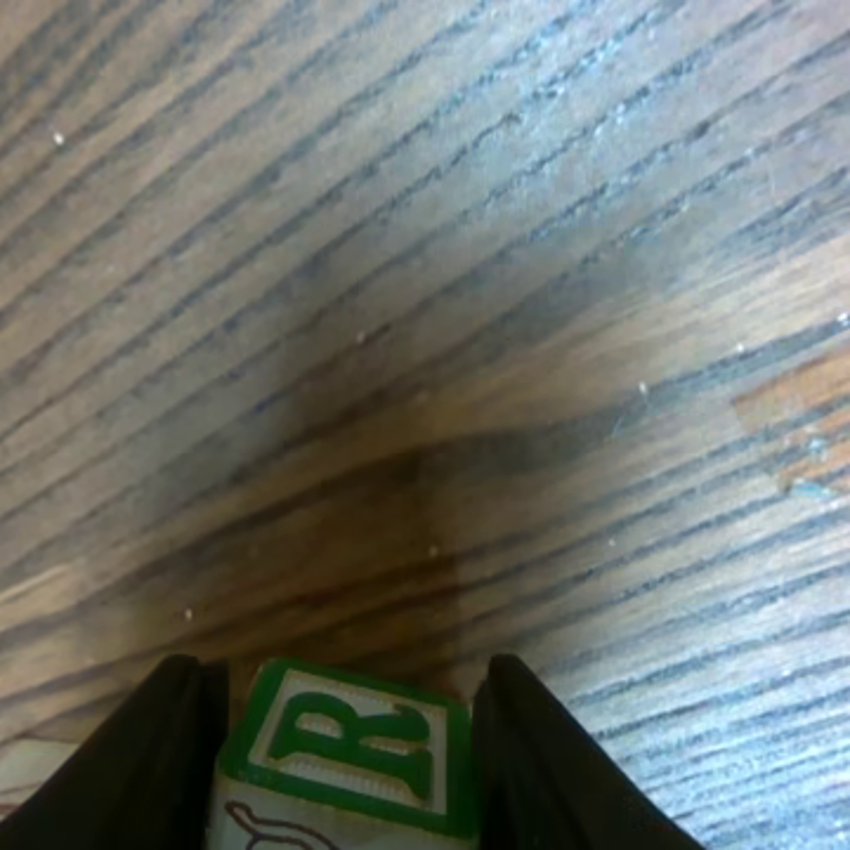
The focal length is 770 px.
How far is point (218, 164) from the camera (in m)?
0.103
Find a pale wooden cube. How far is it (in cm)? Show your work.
Pixel: (345, 775)
Endpoints: (220, 754), (468, 754)
Size in pixels = 468 - 220 = 248 px
Physical size ~ 2.8 cm
Distance from the camera = focal length * physical size / size in pixels = 770 * 2.8 / 248 = 8.7 cm
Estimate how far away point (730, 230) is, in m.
0.093
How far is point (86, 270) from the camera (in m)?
0.109
